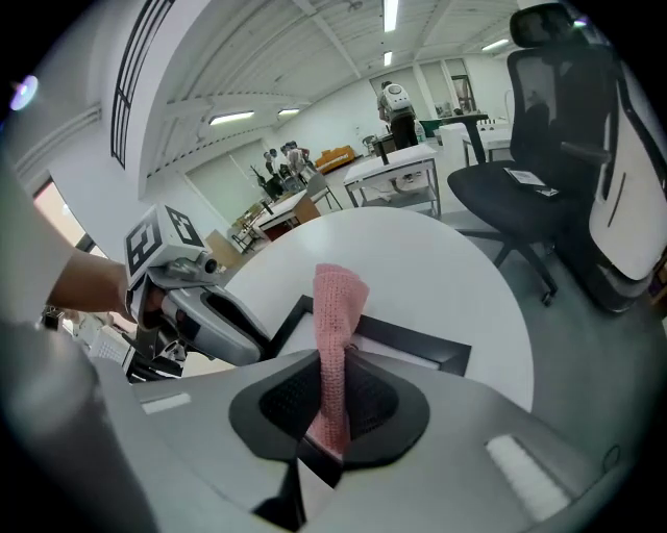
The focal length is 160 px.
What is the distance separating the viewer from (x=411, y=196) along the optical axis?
3.969 feet

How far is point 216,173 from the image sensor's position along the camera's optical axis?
10.729 ft

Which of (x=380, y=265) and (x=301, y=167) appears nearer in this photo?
(x=380, y=265)

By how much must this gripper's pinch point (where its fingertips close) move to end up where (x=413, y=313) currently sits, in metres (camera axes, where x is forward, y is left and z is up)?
(0.006, -0.070, 0.020)

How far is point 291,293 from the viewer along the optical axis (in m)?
0.204

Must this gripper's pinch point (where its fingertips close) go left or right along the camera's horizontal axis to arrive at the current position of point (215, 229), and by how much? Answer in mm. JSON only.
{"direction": "left", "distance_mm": 2873}

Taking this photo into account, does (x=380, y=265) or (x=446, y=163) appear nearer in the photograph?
(x=380, y=265)

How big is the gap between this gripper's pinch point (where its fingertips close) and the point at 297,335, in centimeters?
5.0

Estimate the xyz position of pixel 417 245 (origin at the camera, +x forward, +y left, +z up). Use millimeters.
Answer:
(153, -90, 28)

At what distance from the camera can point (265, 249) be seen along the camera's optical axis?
1.203 ft

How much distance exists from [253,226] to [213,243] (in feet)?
3.536

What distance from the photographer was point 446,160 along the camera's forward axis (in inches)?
89.99

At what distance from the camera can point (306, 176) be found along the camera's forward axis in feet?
13.937

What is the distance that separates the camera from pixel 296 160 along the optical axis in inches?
154.41

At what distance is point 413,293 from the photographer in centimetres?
12.4

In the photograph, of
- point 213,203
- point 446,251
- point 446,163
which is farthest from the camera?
point 213,203

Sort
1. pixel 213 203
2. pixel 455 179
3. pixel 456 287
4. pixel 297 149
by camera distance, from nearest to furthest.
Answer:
pixel 456 287
pixel 455 179
pixel 213 203
pixel 297 149

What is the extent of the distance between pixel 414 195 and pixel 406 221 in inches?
52.50

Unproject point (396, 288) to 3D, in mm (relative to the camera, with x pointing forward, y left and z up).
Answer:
(134, -57, -16)

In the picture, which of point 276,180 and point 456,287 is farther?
point 276,180

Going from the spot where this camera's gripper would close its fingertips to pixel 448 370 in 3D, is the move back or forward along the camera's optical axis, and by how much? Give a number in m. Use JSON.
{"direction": "back", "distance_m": 0.036}

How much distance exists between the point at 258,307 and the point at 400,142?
9.523 ft

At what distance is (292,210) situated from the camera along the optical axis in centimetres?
148.8

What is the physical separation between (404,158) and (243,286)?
1.234 metres

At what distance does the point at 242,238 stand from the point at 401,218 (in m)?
4.207

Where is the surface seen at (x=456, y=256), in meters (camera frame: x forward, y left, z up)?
(0.122, -0.114, 0.014)

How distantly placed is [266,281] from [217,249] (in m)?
4.032
